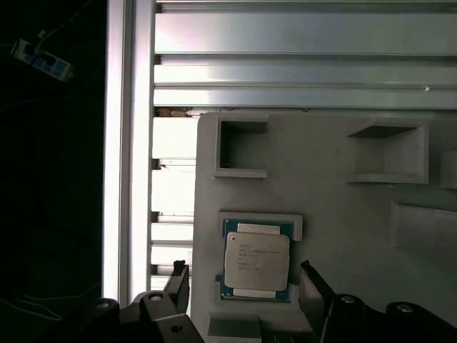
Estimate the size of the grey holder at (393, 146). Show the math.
Actual size ≈ 4.6 cm
Edges: (357, 150), (428, 152)
Size in pixels = √((428 − 357)² + (152 − 150)²) = 71 px
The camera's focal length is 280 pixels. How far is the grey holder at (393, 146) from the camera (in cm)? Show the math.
Distance from the camera = focal length × actual size / size in pixels = 280 × 4.6 / 71 = 18.1 cm
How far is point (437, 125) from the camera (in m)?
0.201
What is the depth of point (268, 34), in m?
0.211
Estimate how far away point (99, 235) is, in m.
1.039
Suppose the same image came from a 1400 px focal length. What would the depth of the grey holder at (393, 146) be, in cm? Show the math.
Distance from the camera = focal length × actual size / size in pixels = 1400 × 4.6 / 71 = 90.7 cm
